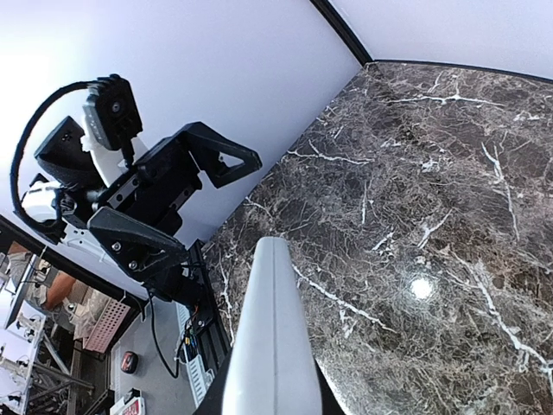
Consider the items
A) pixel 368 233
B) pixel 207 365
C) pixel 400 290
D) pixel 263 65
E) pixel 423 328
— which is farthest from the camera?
pixel 263 65

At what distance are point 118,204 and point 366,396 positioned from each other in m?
0.34

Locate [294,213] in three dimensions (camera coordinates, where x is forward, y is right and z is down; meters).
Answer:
(0.593, 0.052, 0.011)

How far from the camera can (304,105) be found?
76.6cm

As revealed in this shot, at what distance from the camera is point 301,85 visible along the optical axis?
74.3 centimetres

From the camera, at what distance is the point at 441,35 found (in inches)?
18.25

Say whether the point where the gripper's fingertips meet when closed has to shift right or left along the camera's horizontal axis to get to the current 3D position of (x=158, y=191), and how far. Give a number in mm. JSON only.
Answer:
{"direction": "left", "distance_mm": 95}

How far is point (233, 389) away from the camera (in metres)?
0.06

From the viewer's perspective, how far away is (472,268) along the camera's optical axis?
0.29 m

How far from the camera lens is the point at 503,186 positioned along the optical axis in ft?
1.00

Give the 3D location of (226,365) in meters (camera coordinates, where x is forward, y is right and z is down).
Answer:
(0.077, -0.012, 0.045)

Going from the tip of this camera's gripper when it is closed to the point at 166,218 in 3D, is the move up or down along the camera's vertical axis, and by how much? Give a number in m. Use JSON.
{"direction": "up", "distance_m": 0.043}

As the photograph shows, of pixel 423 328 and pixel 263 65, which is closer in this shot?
pixel 423 328

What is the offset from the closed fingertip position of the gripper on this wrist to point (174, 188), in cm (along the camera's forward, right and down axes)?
(16.6, -8.6, -6.9)

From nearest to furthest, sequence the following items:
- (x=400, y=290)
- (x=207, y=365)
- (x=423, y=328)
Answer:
(x=423, y=328), (x=400, y=290), (x=207, y=365)

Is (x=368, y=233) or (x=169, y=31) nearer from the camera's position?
(x=368, y=233)

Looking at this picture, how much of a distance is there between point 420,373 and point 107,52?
818 mm

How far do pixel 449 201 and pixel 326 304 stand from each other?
23.1 cm

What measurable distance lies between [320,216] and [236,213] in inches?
11.40

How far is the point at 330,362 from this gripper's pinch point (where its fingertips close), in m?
0.31

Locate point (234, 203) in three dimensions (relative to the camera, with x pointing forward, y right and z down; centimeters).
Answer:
(79.8, -9.1, -1.3)

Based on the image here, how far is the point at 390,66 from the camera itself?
25.19 inches

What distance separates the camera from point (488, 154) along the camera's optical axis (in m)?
0.34

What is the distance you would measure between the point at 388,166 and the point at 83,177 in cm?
45.2

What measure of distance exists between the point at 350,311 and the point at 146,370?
56.9 cm

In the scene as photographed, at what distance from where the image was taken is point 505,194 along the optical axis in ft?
0.97

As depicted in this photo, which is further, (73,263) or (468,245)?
(73,263)
